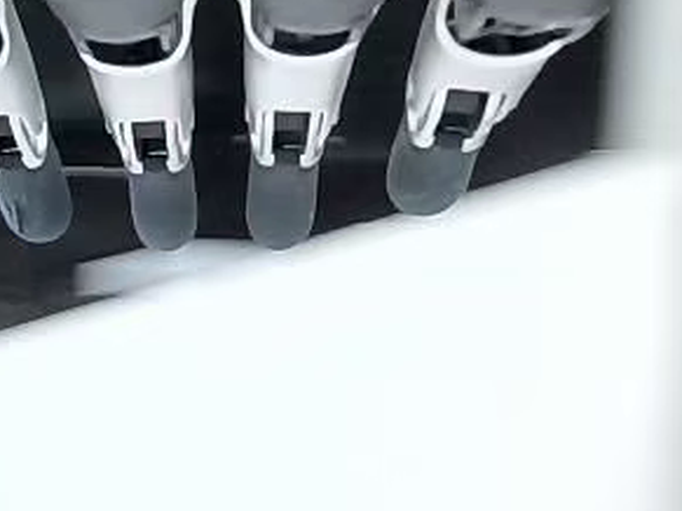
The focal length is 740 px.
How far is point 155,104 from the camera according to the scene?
0.123m

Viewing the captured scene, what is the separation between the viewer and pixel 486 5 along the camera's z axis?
0.303ft

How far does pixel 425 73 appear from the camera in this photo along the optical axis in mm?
134

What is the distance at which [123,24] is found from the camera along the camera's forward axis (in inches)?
3.85

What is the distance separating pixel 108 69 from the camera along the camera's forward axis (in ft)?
0.366

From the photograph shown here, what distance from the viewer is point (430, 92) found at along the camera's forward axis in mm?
136

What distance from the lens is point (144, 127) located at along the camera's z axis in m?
0.128

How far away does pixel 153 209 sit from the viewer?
0.472ft

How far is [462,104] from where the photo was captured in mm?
136
